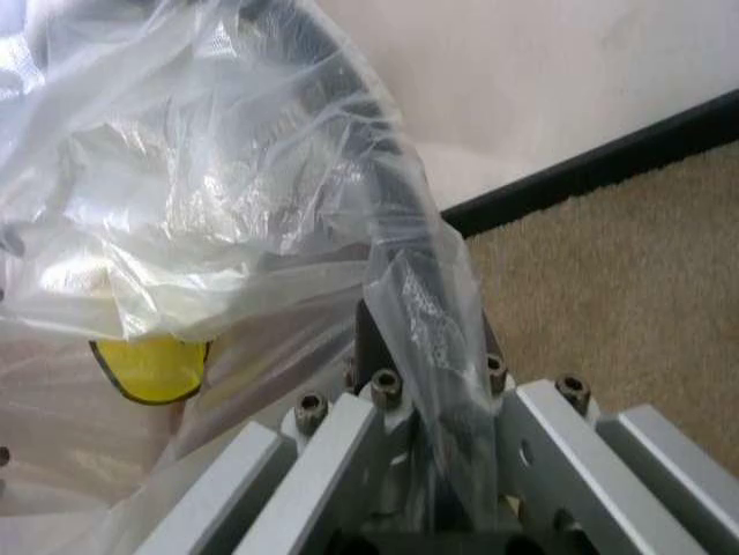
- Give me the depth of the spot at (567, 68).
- 38.4 centimeters.
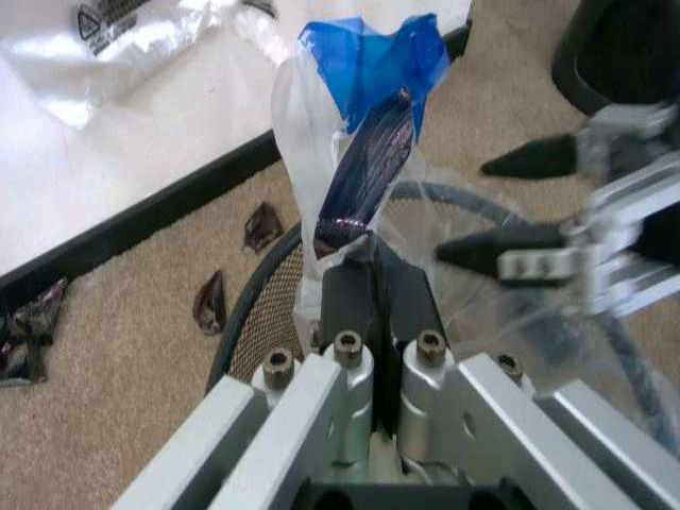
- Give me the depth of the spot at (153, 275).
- 48.5 centimeters.
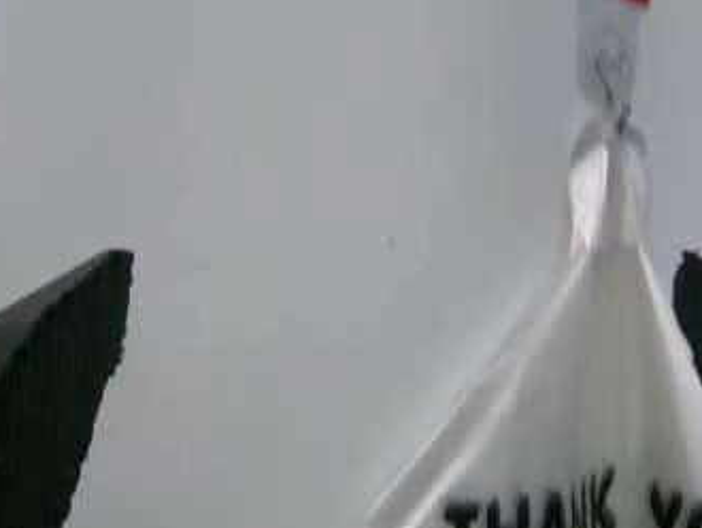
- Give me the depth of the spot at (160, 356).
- 34.4 centimeters.
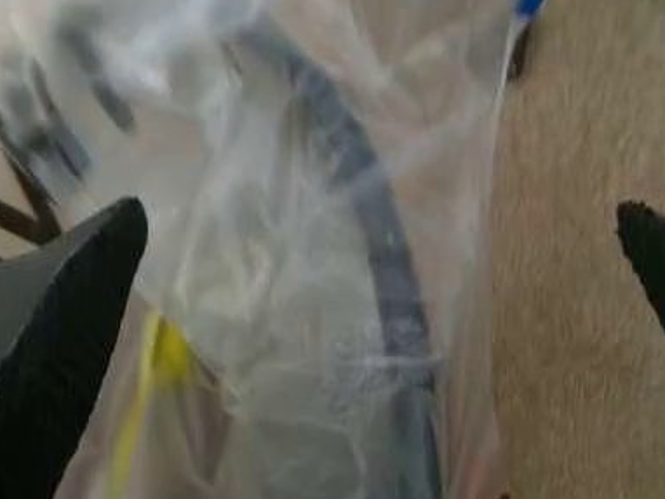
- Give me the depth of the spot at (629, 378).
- 33.5 centimeters.
